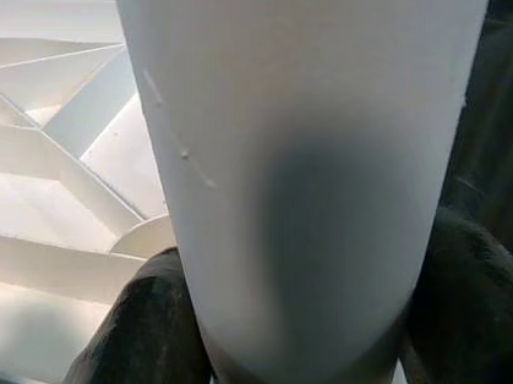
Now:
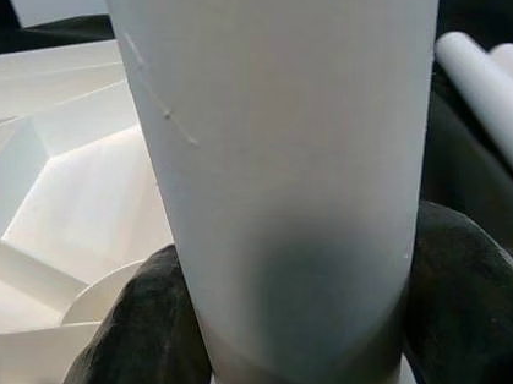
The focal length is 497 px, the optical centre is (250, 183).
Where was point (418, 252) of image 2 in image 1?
on the gripper
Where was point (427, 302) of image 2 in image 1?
on the gripper
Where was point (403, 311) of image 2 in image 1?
on the gripper
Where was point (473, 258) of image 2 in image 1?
on the gripper
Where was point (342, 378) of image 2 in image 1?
on the gripper
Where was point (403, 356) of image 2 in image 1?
on the gripper
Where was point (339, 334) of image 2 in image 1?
on the gripper
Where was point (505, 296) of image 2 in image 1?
on the gripper
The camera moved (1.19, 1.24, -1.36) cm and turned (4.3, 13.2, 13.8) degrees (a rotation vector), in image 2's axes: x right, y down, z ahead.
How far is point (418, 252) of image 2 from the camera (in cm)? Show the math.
Same point in image 1: it moves with the camera, so can't triangulate
Depth ≈ 7.0 cm
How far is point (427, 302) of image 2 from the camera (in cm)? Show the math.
Same point in image 1: it moves with the camera, so can't triangulate
Depth ≈ 6.7 cm
